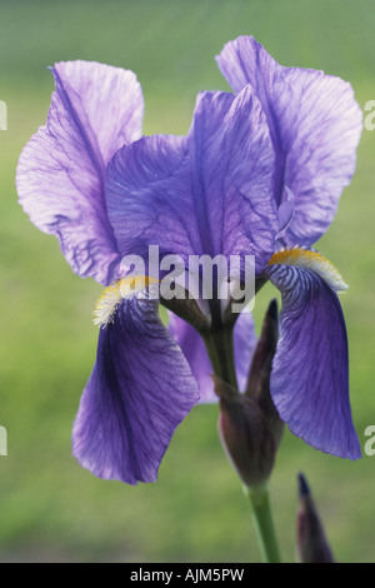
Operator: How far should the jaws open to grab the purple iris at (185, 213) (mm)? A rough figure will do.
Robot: 77
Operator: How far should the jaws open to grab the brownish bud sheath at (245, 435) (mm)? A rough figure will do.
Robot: 14
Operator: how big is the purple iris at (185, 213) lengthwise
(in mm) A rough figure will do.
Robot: 115
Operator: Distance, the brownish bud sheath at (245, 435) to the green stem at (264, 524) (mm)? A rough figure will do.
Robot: 26
